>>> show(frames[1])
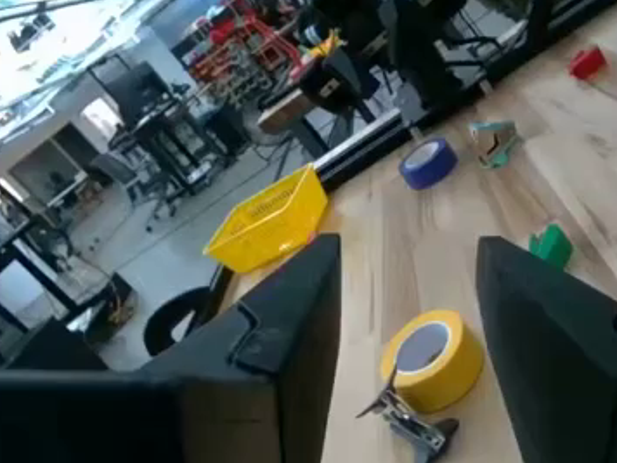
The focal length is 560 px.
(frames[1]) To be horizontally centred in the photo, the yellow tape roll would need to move left.
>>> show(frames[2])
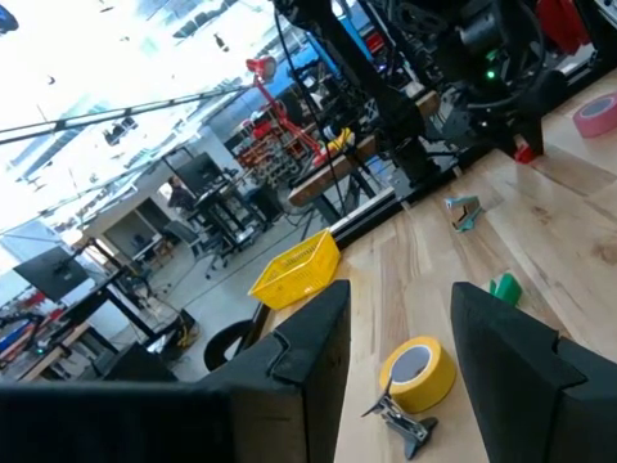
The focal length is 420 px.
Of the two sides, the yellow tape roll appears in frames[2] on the right.
